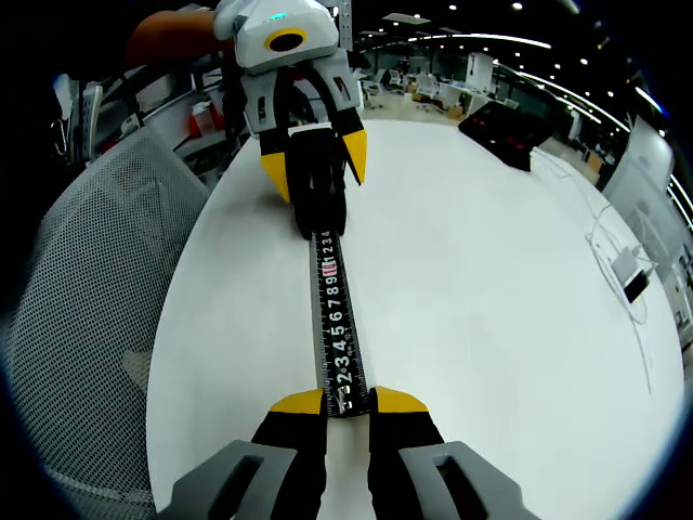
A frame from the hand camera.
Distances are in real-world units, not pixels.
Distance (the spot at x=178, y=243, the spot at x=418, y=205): 12 inches
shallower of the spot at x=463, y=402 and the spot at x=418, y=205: The spot at x=463, y=402
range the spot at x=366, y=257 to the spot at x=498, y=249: 5 inches
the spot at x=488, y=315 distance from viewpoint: 6 inches
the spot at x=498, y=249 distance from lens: 8 inches
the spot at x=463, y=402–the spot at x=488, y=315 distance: 3 inches
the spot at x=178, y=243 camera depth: 9 inches
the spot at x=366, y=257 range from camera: 7 inches
